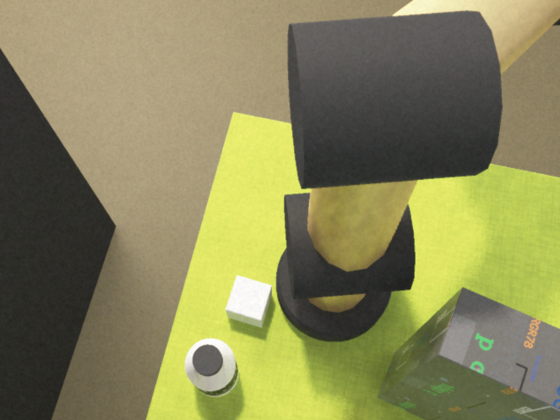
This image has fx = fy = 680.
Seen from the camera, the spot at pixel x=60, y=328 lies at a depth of 1.350 meters.
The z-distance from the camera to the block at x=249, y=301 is 0.762 meters.
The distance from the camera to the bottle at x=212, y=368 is 0.672 meters.
